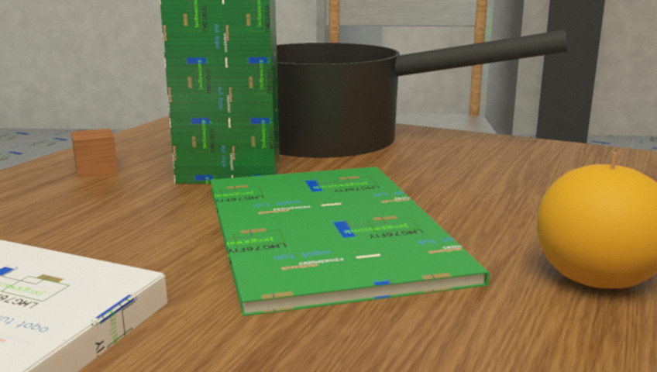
**Nearer to camera: the cube at 94,153, or the surface at 40,367?**
The surface at 40,367.

**What's the depth to the pot at 368,91? Use centimeters.**
67.0 cm.

**Is the surface at 80,293 more remote from the camera than the surface at 308,260?**
No.

**Find the distance between the book at 333,241 and the camera. Use centimeters.**
45.8 cm.

**What's the camera's distance to the surface at 421,250? Use centimeters.**
44.3 cm.

**depth of the surface at 551,211
Use centimeters.**
40.1 cm.

**Check: the surface at 452,249 nearer than 20 cm to camera?**
No.

